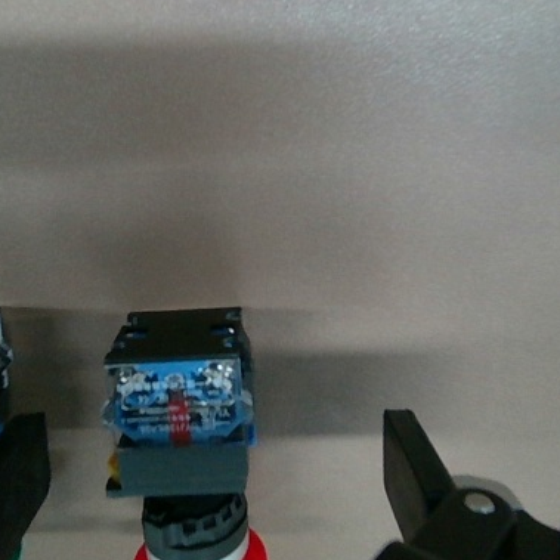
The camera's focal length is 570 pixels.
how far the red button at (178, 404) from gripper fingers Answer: 2.7 centimetres.
